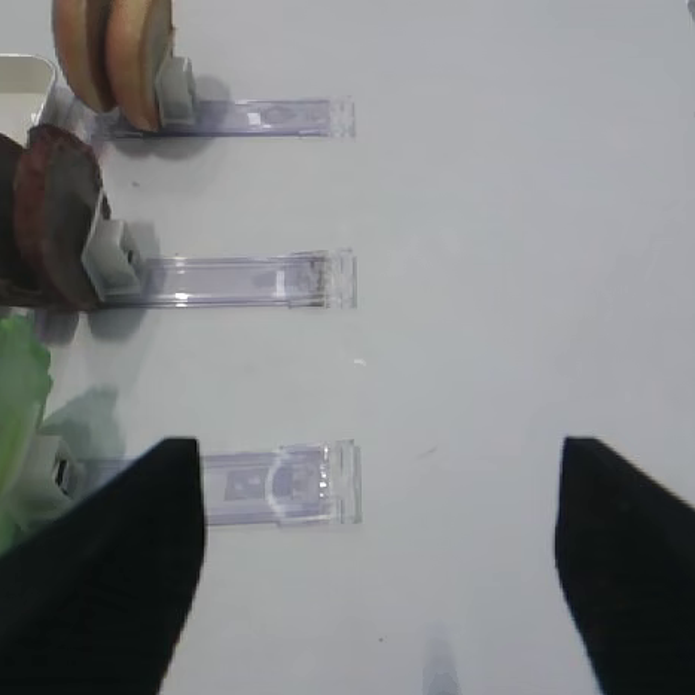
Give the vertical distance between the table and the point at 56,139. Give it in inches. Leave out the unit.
3.5
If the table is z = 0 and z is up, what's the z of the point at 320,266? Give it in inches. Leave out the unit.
0.0
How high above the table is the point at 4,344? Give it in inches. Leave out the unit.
3.1
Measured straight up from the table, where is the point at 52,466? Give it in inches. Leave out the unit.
1.5
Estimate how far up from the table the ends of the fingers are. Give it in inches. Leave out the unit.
8.0
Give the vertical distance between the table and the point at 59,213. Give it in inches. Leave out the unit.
2.8
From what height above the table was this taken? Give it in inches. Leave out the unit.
12.5
